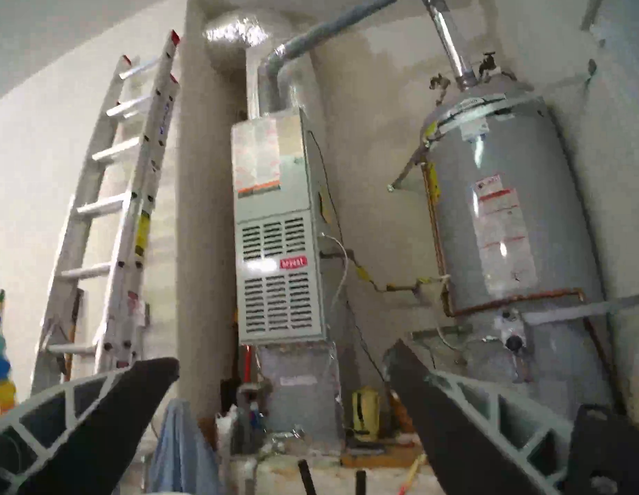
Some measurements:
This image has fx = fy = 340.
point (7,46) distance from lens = 188 centimetres
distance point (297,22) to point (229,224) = 155 centimetres
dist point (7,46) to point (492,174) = 323 centimetres
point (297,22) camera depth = 232 centimetres
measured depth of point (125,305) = 110 centimetres
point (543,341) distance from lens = 113 centimetres
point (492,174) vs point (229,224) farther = point (229,224)
